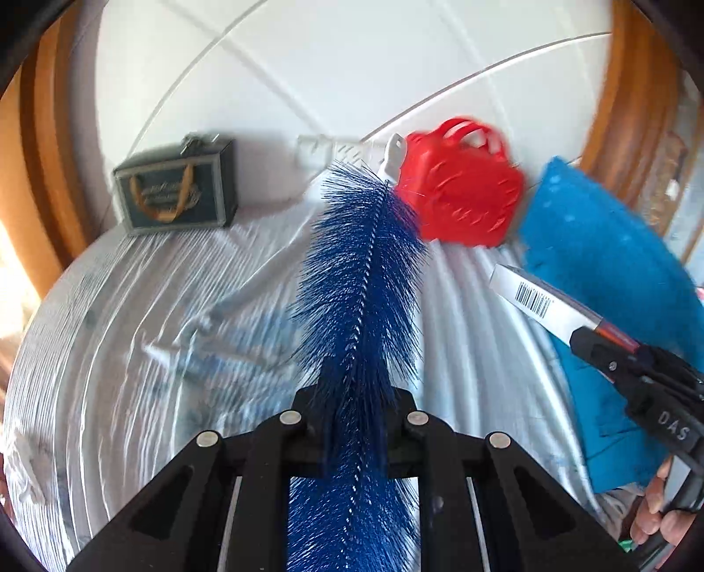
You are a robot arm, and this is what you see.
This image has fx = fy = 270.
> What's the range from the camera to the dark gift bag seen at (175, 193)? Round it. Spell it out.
Forty-four centimetres.
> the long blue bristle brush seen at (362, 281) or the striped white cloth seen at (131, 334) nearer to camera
The long blue bristle brush.
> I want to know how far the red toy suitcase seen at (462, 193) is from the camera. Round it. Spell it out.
Fifty centimetres.
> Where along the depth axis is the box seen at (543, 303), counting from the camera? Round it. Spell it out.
Sixteen centimetres.
